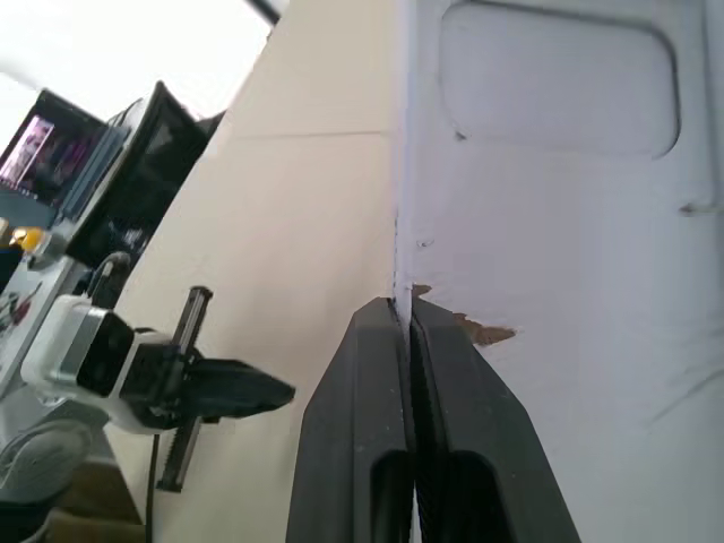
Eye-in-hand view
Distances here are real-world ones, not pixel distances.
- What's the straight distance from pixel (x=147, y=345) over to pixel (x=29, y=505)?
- 7.6 inches
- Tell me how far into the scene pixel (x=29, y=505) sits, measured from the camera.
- 13.3 inches
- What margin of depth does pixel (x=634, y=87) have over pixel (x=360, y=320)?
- 2.2 inches
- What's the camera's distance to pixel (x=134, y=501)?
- 15.1 inches
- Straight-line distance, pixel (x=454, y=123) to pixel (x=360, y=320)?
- 2.8 inches
